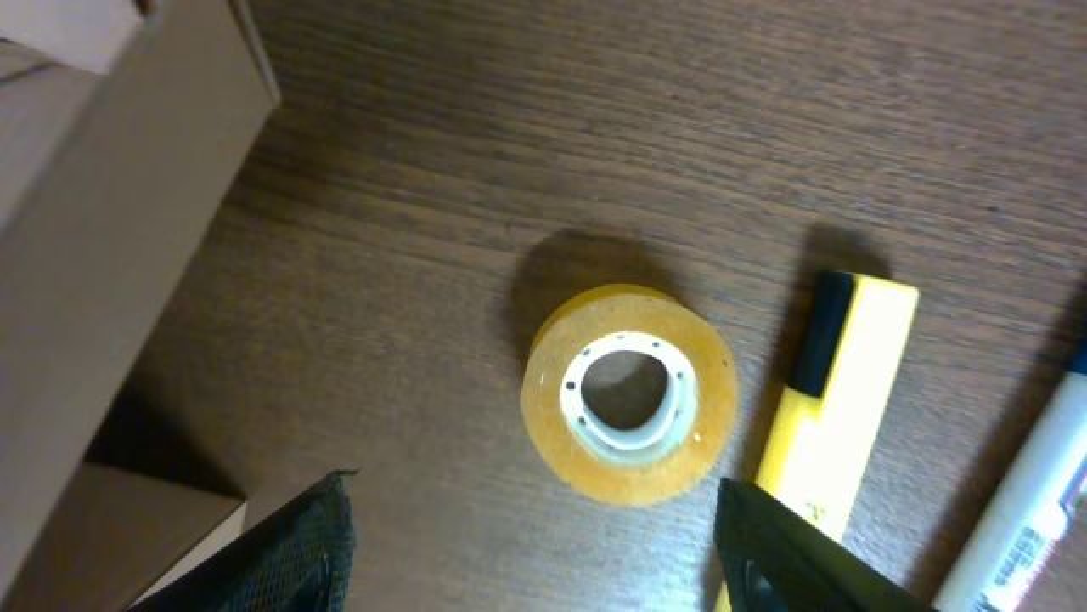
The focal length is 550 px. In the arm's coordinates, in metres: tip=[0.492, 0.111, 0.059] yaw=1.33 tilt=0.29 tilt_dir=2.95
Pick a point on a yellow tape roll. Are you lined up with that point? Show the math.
Yellow tape roll: pixel (636, 466)
Spot straight below the gripper: (541, 413)
Error right in the picture ~ 0.025 m
Error up in the picture ~ -0.014 m
Picture right, in the arm's axes = (cos(yaw), sin(yaw)) = (cos(1.33), sin(1.33)) = (0.238, 0.971)
Picture up, in the arm's axes = (-sin(yaw), cos(yaw)) = (-0.971, 0.238)
Move = error right * picture right + error up * picture up = 0.025 * (0.238, 0.971) + (-0.014) * (-0.971, 0.238) = (0.020, 0.021) m
Goal = tip + move = (0.492, 0.111) + (0.020, 0.021) = (0.512, 0.132) m
Distance to move = sqrt(0.020**2 + 0.021**2) = 0.029 m
Lined up (within 0.02 m)? 0.029 >= 0.02, so no
